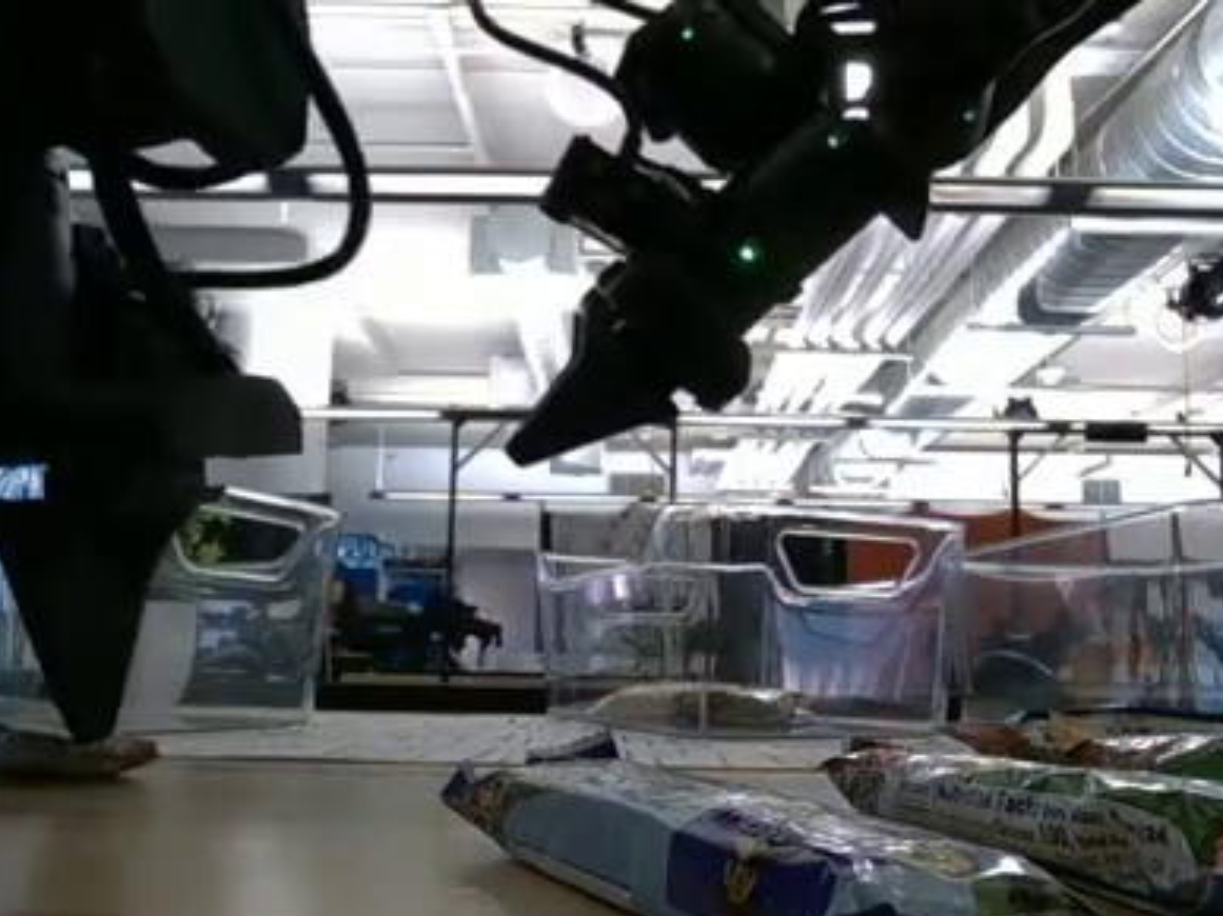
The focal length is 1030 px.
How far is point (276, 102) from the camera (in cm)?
25.8
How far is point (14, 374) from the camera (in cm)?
27.1
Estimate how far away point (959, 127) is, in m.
0.45
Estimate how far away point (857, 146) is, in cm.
43.8
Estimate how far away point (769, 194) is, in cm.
44.1
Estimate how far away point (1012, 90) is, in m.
0.45
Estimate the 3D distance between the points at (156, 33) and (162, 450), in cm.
9.1
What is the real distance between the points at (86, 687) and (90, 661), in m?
0.007
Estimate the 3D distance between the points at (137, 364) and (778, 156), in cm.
30.5
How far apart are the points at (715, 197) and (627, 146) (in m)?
0.05
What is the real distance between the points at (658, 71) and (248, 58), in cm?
26.4
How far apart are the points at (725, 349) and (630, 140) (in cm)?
10.0
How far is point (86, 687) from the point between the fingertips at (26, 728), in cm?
3.7
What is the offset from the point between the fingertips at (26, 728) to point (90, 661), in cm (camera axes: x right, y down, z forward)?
3.0, -2.1, -2.1
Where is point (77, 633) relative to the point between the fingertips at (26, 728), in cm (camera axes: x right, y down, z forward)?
2.9, -3.0, -2.7
